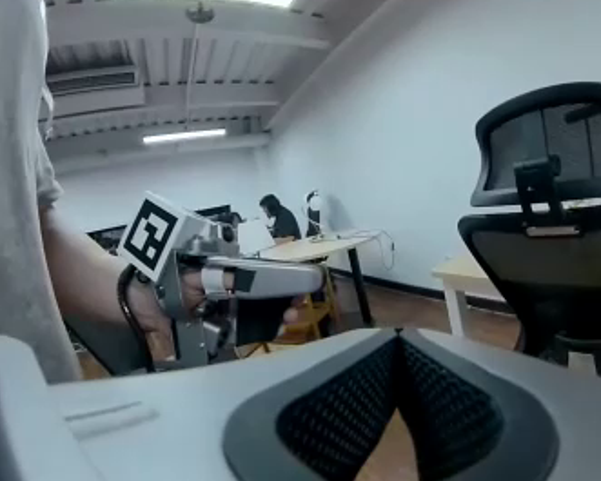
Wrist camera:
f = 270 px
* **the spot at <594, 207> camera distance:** 0.25 meters.
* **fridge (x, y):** Fridge not visible.
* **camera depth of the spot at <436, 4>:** 1.32 meters.
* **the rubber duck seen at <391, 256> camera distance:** Rubber duck not visible.
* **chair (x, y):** <589, 258>
